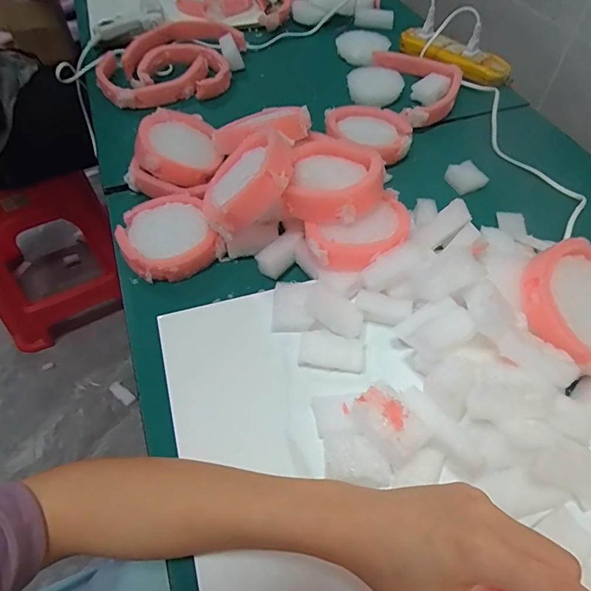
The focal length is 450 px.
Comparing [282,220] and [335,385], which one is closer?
[335,385]

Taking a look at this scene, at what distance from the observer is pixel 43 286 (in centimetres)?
147.2

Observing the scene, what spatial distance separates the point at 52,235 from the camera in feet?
4.738

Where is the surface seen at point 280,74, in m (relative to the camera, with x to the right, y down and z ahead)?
(-0.024, -0.354, 0.716)

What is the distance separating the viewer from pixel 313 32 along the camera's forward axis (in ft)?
2.524

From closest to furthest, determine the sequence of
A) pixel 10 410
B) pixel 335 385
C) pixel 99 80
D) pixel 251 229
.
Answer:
pixel 335 385 → pixel 251 229 → pixel 99 80 → pixel 10 410

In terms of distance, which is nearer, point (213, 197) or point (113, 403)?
point (213, 197)

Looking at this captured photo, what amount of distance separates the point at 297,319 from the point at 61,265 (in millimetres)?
1307

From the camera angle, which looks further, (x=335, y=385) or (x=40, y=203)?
(x=40, y=203)

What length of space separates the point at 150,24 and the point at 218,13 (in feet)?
0.444

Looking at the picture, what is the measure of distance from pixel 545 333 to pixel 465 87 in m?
0.430

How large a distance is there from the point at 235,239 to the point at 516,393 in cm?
28.4

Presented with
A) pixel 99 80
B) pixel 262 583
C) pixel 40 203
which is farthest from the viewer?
pixel 40 203

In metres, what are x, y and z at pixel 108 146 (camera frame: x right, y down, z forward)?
(-0.236, -0.188, 0.563)

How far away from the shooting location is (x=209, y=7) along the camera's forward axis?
2.494ft

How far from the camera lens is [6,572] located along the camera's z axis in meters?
0.253

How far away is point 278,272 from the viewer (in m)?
0.441

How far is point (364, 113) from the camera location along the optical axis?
1.871ft

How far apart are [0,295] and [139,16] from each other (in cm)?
79.7

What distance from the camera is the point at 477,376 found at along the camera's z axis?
317 mm

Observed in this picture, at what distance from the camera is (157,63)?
0.664 m

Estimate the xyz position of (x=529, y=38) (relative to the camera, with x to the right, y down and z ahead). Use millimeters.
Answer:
(407, -446, 776)

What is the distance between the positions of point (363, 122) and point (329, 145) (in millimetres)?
128
